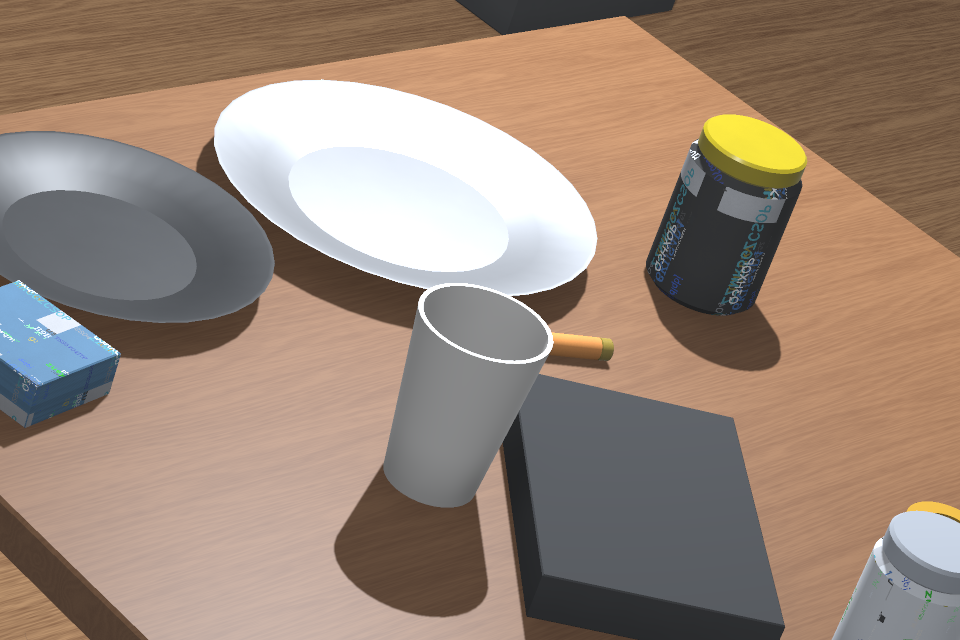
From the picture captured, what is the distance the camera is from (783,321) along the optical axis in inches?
85.87

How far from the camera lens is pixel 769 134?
2.143 metres

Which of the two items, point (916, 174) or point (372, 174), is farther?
point (916, 174)

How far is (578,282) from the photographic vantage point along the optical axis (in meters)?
2.139

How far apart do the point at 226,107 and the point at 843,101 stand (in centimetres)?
259.2

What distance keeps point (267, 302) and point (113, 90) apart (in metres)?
2.034

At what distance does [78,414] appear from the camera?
182.6cm

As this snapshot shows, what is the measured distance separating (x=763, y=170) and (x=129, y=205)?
1.357 feet

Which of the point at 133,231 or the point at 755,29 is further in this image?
the point at 755,29

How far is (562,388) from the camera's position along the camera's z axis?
6.411ft

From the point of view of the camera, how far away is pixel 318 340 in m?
1.974

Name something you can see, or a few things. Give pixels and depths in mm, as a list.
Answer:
- box (47, 358): 1809 mm
- cup (461, 390): 1807 mm

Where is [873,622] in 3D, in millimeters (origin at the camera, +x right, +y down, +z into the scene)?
(221, 170, 1803)

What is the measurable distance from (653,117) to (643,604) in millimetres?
674

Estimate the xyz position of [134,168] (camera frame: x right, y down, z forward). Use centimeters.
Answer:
(-22.2, -9.7, 205.6)

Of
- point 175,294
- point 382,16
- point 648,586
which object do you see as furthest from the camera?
point 382,16

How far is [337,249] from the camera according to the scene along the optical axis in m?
2.053

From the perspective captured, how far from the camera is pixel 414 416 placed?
1.832m
